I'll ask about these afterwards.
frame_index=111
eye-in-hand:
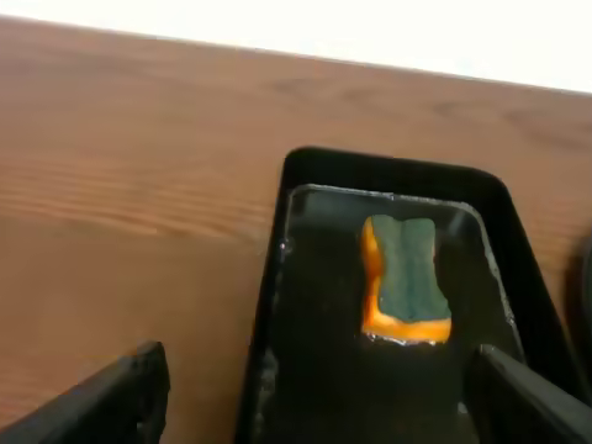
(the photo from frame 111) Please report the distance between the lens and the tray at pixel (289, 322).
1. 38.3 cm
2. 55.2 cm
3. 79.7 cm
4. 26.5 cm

4. 26.5 cm

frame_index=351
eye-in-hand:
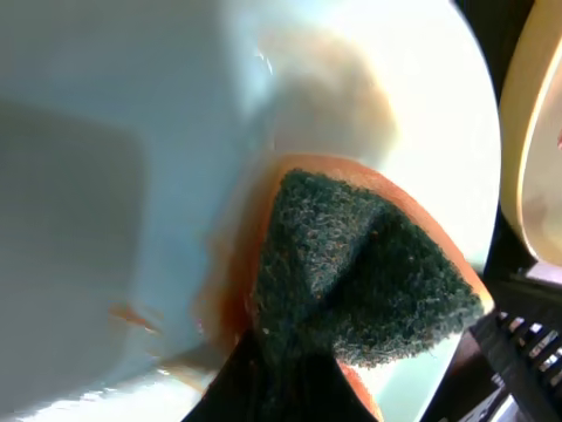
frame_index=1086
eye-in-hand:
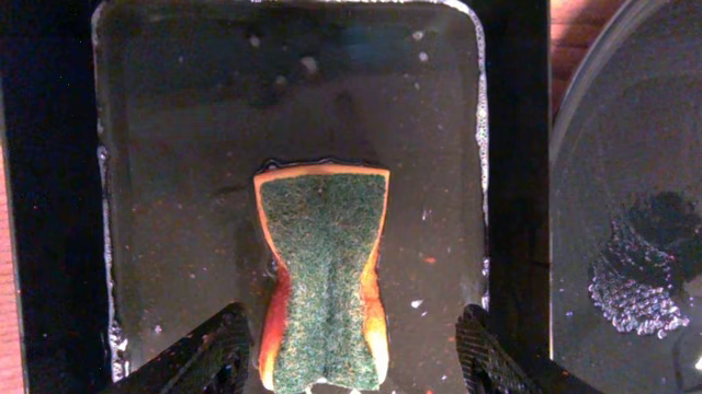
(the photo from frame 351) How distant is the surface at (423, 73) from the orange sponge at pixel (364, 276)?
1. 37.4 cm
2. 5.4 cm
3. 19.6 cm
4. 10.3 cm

2. 5.4 cm

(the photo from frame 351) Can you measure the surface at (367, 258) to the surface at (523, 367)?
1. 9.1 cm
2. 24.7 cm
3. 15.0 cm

1. 9.1 cm

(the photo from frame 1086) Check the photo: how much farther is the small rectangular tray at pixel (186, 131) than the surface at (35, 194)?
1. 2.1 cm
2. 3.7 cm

2. 3.7 cm

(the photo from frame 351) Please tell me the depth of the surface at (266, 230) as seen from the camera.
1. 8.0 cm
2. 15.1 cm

1. 8.0 cm

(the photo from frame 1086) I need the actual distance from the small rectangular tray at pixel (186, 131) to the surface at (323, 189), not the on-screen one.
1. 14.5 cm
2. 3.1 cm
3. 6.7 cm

3. 6.7 cm

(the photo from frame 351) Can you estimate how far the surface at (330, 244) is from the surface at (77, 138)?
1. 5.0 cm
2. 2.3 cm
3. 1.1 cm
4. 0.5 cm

1. 5.0 cm

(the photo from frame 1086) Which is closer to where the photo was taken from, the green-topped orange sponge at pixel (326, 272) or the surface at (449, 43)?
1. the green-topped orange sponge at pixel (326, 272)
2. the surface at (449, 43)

1. the green-topped orange sponge at pixel (326, 272)

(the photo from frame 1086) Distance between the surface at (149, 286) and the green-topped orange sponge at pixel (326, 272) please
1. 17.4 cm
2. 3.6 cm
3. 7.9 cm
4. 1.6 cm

3. 7.9 cm

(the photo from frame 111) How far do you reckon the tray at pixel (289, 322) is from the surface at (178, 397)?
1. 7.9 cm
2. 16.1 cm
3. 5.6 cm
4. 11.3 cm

1. 7.9 cm

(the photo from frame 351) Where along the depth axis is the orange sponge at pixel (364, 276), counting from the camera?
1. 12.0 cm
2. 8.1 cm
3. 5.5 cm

2. 8.1 cm

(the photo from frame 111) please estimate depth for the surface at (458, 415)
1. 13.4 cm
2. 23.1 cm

2. 23.1 cm

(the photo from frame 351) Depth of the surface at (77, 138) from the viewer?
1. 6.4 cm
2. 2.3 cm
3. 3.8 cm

1. 6.4 cm

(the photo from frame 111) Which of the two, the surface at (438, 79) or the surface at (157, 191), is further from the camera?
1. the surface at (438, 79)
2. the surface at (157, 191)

1. the surface at (438, 79)

